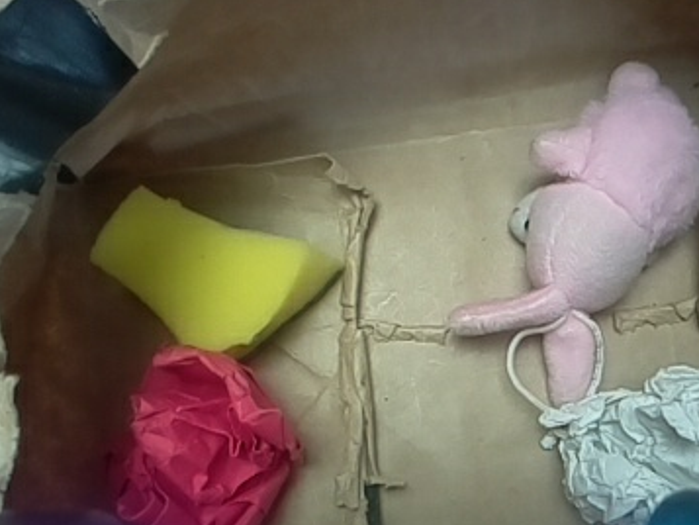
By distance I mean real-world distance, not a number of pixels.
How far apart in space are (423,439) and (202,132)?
4.72 inches

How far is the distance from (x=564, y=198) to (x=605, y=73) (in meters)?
0.06

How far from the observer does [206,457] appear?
15.9 cm

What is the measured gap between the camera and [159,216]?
0.18 meters

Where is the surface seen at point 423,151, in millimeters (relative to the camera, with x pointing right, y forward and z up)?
(24, 211, 36)

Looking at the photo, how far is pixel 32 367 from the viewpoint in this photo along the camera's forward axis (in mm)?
197

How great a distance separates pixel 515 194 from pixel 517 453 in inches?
3.17

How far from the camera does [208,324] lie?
0.18 meters

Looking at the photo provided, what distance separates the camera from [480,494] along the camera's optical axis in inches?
7.40

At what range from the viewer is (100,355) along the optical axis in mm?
203

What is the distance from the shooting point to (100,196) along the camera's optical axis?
213 mm

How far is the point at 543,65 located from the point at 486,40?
0.068 ft

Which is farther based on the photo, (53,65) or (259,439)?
(259,439)

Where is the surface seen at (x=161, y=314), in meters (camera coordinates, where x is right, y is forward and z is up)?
(-0.052, 0.179, -0.014)

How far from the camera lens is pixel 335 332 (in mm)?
199

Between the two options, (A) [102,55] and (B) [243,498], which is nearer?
(A) [102,55]

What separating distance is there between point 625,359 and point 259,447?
0.11 m

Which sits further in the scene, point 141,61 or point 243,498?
point 243,498

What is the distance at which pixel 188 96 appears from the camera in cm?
20.4

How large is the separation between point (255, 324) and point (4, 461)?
78mm

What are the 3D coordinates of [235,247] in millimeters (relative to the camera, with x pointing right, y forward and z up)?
(-31, 180, 4)
